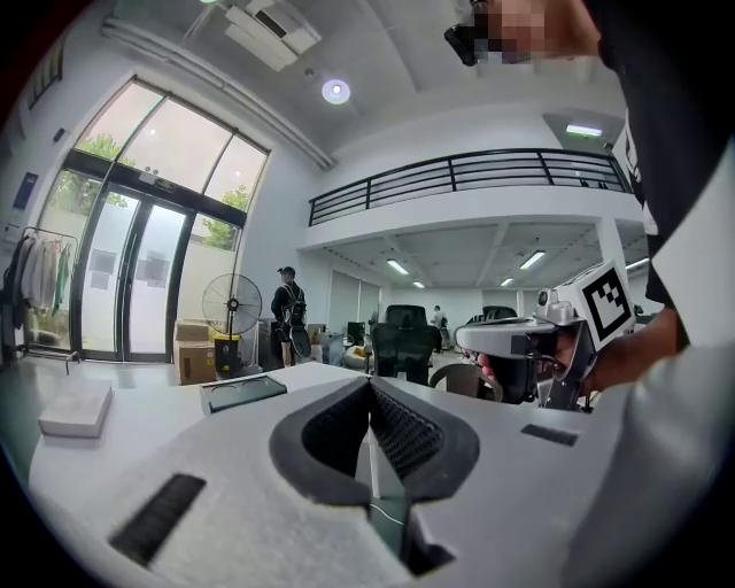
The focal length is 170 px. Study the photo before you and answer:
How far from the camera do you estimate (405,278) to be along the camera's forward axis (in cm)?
640.9

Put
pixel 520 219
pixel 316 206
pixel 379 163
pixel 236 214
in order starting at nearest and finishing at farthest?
1. pixel 520 219
2. pixel 236 214
3. pixel 379 163
4. pixel 316 206

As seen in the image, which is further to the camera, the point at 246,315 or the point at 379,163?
the point at 379,163

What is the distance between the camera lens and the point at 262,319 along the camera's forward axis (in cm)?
256.7

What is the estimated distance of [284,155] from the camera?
10.981 feet

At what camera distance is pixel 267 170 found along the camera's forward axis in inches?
119.18

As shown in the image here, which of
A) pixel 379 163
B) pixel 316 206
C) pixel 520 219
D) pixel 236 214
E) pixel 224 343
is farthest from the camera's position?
pixel 316 206

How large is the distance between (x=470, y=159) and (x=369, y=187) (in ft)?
6.500

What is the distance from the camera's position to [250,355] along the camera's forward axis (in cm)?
254.2

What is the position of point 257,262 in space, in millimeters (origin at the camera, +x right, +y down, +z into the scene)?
(-2133, -575, 3017)

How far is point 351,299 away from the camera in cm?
586.0

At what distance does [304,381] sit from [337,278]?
14.881 feet

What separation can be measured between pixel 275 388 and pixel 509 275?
6.934m

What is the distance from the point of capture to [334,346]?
4.037 meters

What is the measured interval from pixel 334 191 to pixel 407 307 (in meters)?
3.671

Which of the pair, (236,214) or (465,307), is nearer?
(236,214)

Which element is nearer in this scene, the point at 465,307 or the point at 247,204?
the point at 247,204

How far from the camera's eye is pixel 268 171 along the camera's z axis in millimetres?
3058

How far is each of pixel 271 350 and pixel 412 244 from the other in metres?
3.505

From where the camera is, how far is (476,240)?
126.59 inches

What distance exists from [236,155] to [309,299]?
3.732 meters

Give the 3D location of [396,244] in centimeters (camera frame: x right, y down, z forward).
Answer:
(60.4, -99.8, 350.0)

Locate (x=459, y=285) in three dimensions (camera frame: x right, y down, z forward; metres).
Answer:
(3.532, -0.251, 6.179)
